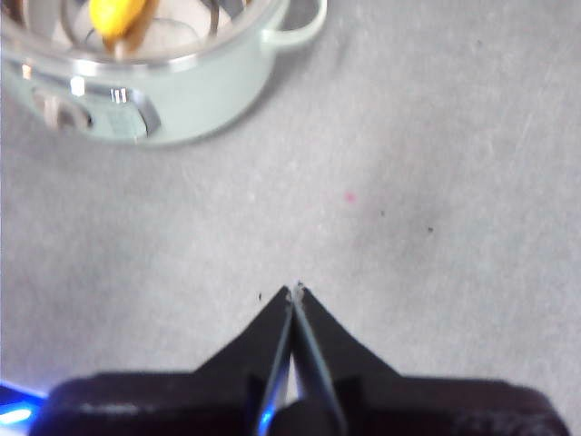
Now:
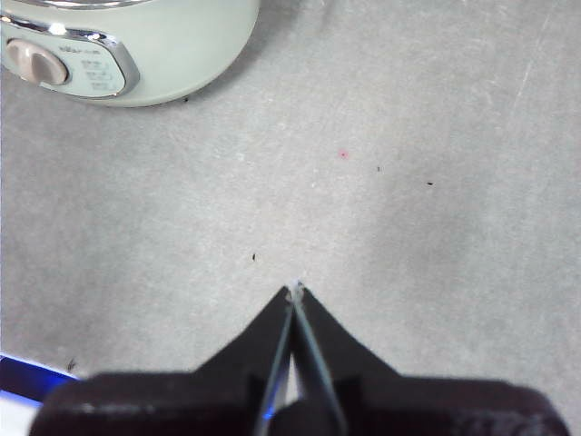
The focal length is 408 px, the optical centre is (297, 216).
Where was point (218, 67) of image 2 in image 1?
[235, 110]
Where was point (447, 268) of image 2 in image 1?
[442, 314]
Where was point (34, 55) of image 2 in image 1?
[60, 104]
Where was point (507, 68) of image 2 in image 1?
[509, 118]
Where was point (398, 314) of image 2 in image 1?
[394, 358]
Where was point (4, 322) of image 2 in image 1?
[15, 356]
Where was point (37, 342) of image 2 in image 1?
[47, 376]
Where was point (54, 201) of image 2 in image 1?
[66, 234]
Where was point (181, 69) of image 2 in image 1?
[200, 115]
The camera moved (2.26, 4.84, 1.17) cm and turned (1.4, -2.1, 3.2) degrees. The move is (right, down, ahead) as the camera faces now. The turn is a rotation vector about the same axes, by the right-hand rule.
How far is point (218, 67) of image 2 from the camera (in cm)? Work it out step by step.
Match in image 1: (235, 110)
Lens distortion: small
With the camera's turn undone = (235, 110) rotated by (-1.4, 2.1, -3.2) degrees = (245, 124)
Parallax in y = 124 - 67 = 57 px
Pixels from centre = 124 - 216 = -92 px
Depth = (focal length * move down - pixels from centre * move ahead) / parallax = (408 * 4.84 - (-92) * 1.17) / 57 = (1974.72 - (-107.64)) / 57 = 2082.36 / 57 = 36.5 cm
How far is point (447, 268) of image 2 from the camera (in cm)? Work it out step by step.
Match in image 1: (442, 314)
Lens distortion: small
With the camera's turn undone = (442, 314) rotated by (-1.4, 2.1, -3.2) degrees = (466, 317)
Parallax in y = 317 - 268 = 49 px
Pixels from centre = 317 - 216 = 101 px
Depth = (focal length * move down - pixels from centre * move ahead) / parallax = (408 * 4.84 - 101 * 1.17) / 49 = (1974.72 - 118.17) / 49 = 1856.55 / 49 = 37.9 cm
